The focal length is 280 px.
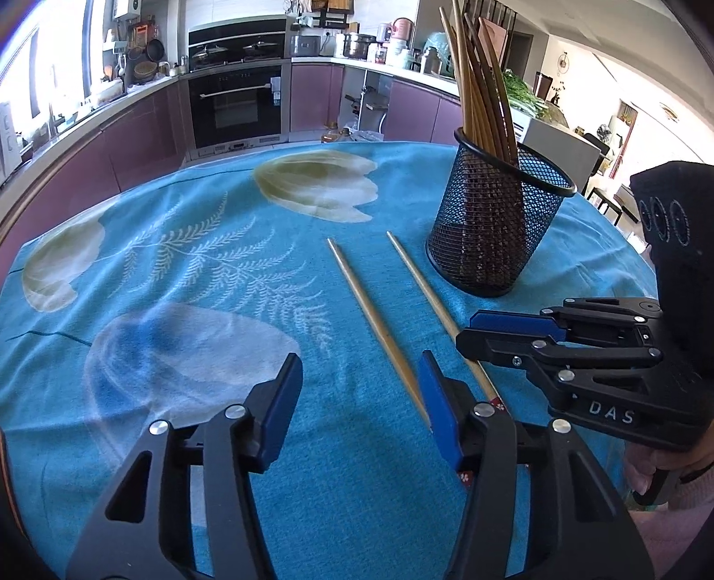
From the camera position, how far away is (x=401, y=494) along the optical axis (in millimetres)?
99

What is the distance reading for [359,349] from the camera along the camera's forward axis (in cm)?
14.8

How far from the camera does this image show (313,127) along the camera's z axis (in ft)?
6.824

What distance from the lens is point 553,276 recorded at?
0.691 ft

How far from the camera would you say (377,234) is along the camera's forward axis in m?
0.215

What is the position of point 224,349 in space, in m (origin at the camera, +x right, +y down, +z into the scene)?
(-0.075, 0.034, 0.136)

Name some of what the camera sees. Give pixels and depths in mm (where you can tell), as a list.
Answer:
- blue flowered tablecloth [188,277]: 161 mm
- black mesh holder [496,232]

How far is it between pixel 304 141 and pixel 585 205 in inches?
89.48

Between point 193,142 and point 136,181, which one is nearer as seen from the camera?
point 136,181

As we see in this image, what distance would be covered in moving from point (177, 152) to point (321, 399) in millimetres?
2264

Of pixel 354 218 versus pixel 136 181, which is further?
pixel 136 181

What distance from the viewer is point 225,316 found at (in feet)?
0.490

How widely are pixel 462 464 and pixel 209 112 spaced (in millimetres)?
2420

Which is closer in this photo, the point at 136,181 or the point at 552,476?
the point at 552,476

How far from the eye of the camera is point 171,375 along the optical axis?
11.9 centimetres

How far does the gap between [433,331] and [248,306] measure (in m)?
0.113

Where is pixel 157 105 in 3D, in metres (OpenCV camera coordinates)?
(-1.213, -1.095, 1.021)

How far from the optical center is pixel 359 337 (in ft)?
0.502
